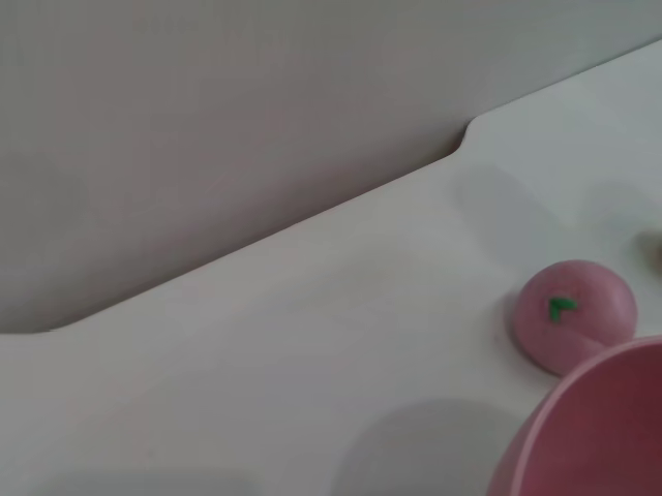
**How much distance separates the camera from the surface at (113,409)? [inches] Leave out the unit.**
12.0

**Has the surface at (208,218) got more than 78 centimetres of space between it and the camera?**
no

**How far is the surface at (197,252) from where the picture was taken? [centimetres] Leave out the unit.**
39.9

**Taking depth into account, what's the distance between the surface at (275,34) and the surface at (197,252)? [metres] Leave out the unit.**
0.146

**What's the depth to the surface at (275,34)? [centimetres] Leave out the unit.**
32.4

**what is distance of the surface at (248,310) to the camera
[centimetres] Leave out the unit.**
35.4

